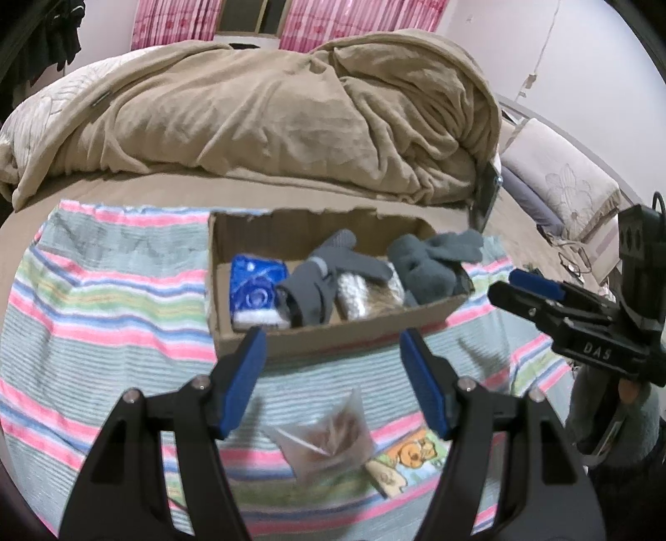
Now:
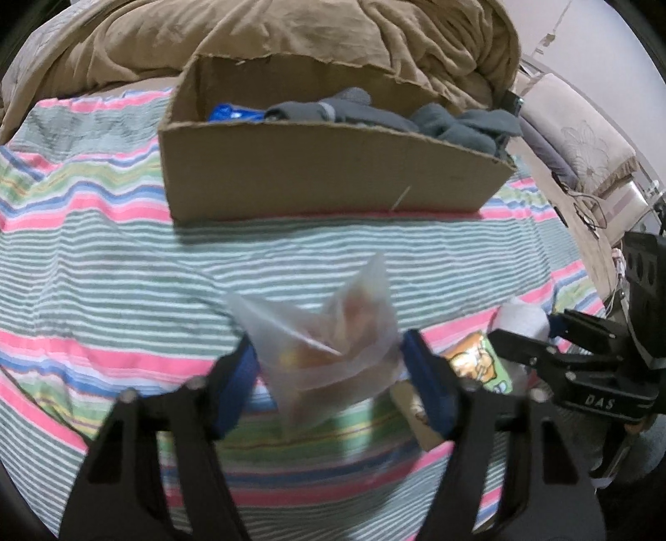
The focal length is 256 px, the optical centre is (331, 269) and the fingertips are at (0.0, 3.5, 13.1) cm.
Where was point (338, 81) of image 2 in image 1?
[329, 227]
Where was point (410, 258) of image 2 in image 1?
[382, 378]
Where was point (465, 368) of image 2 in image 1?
[414, 449]
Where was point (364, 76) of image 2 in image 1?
[350, 218]
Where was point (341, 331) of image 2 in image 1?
[331, 440]
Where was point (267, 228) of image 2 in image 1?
[284, 366]
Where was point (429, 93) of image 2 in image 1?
[407, 219]
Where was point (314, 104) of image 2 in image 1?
[310, 264]
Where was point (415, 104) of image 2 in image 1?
[393, 233]
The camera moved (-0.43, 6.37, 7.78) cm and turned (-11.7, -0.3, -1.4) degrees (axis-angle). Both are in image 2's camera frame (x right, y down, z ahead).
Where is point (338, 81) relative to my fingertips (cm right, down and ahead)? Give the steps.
In image 1: (329, 227)
Lens distortion: too large to triangulate
Estimated depth ≈ 17.9 cm
Right of the camera ≈ 0.6 cm
Down from the camera ≈ -16.3 cm
Offset = (right, down, depth) - fingertips = (0.6, -16.3, 17.9) - (0.0, 3.5, 13.1) = (0.6, -19.8, 4.8) cm
Between the fingers? no
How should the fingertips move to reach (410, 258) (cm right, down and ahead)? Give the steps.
In image 1: (382, 378)
Lens distortion: too large to triangulate
Estimated depth ≈ 16.0 cm
Right of the camera ≈ 5.2 cm
Down from the camera ≈ -0.7 cm
Offset = (right, down, depth) - fingertips = (5.2, -0.7, 16.0) - (0.0, 3.5, 13.1) = (5.2, -4.2, 2.9) cm
Between the fingers? no
